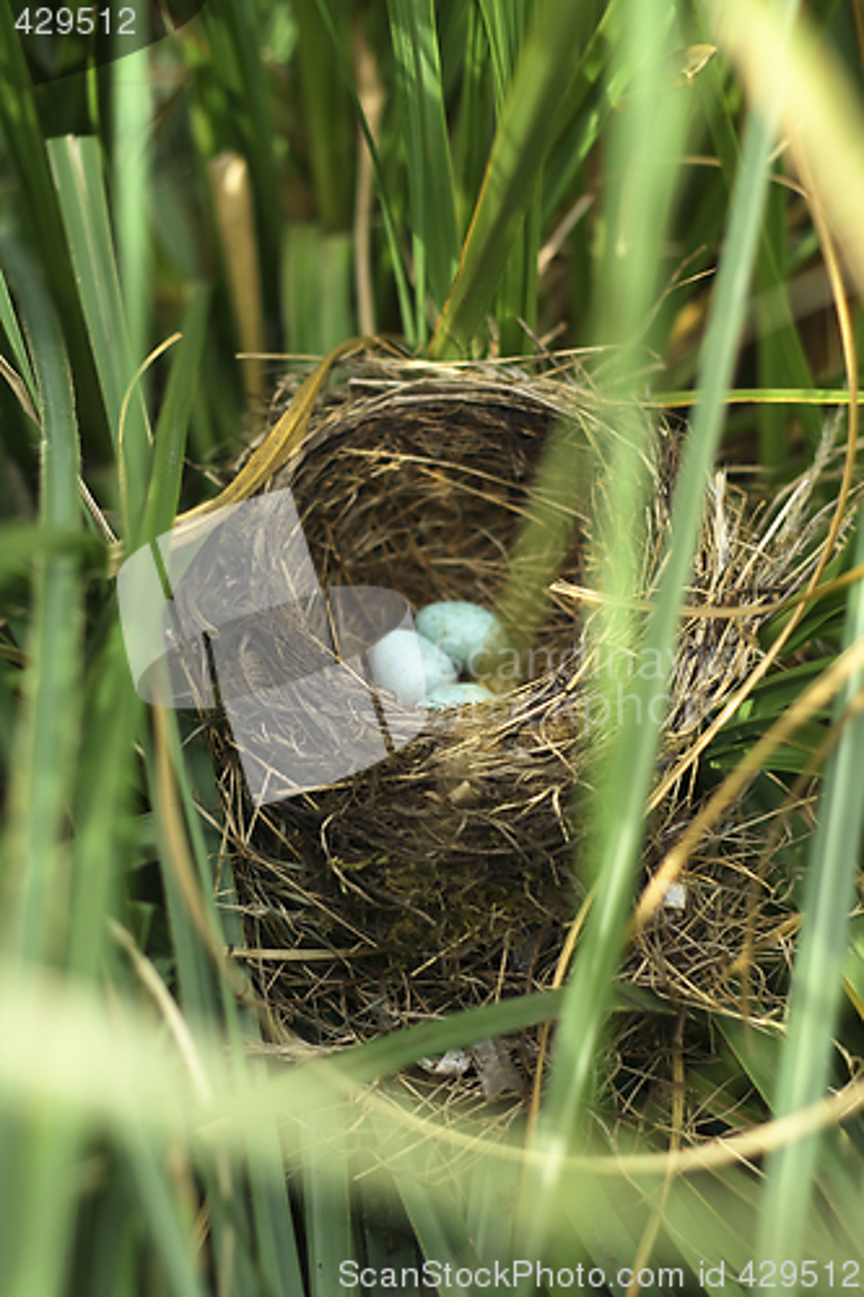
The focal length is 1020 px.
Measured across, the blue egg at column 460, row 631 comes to 0.7 in.
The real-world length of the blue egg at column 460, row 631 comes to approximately 1.1 in.
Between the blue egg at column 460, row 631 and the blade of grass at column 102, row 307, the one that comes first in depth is the blade of grass.
